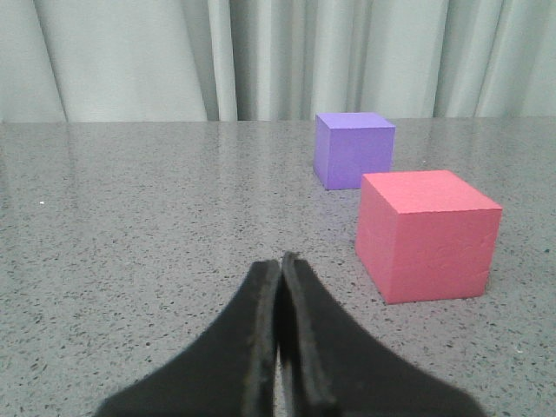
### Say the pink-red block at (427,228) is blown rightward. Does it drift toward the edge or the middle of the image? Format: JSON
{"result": "the edge"}

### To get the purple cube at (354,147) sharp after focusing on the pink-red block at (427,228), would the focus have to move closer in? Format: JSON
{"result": "no"}

